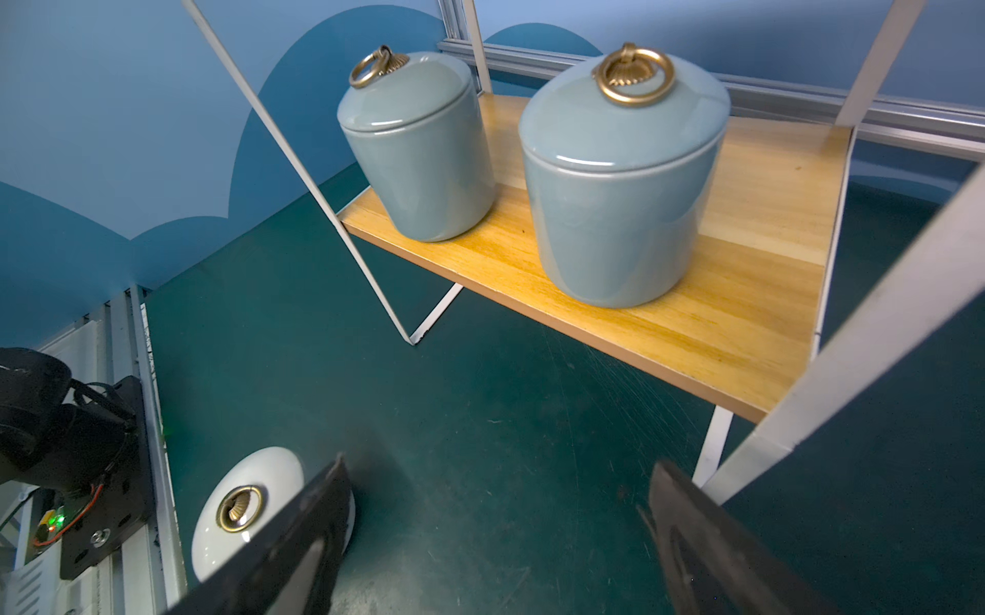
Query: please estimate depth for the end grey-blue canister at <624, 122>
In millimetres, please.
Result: 114
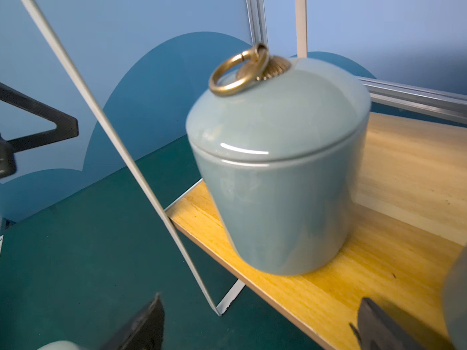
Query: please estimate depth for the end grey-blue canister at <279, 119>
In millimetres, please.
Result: 78
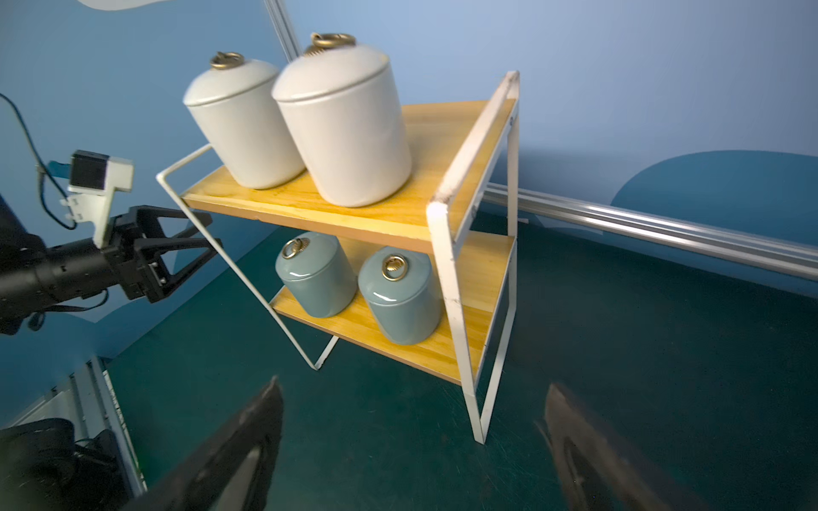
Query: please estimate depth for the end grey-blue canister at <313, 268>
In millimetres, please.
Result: 319
